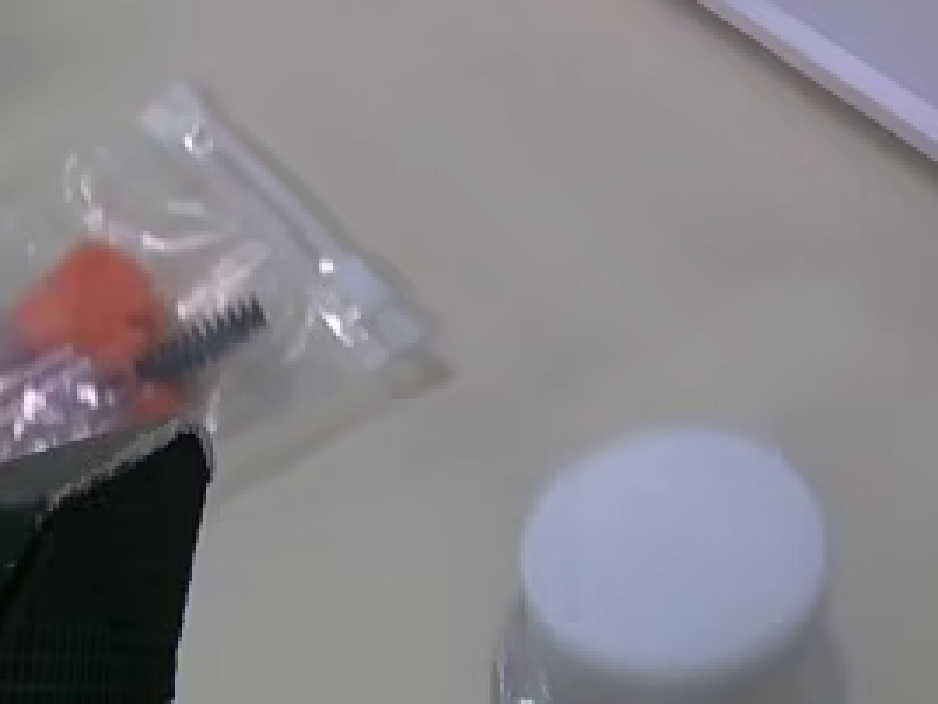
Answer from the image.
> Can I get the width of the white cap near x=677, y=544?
about 0.021m
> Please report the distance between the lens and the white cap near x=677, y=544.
about 0.098m
